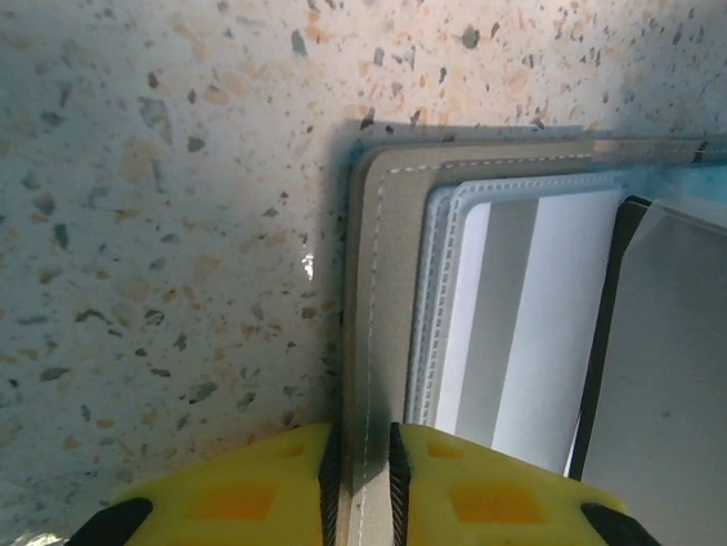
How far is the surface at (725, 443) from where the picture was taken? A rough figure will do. 10 cm
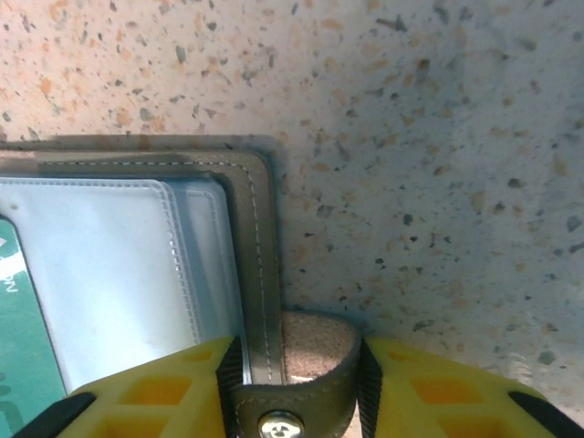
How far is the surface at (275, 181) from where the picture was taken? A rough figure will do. 8 cm
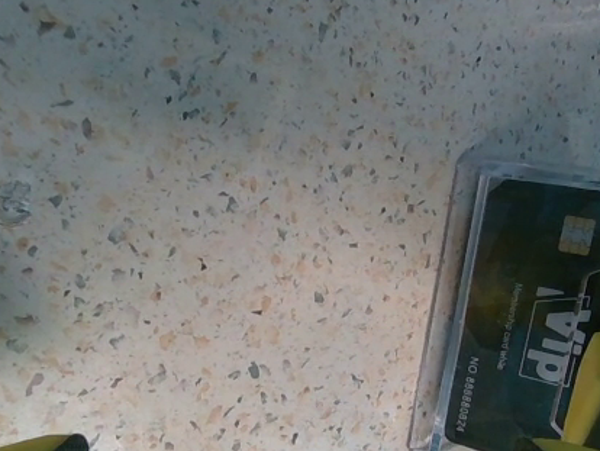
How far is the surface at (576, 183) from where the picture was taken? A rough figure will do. 17 cm
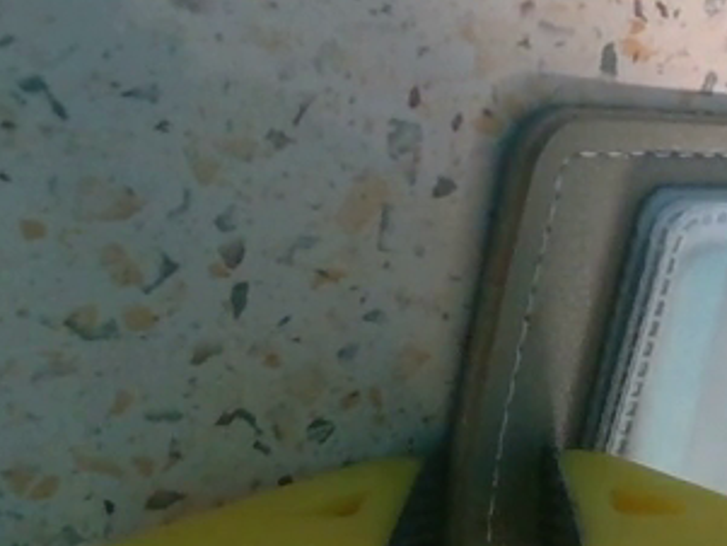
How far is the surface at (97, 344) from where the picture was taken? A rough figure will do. 7 cm
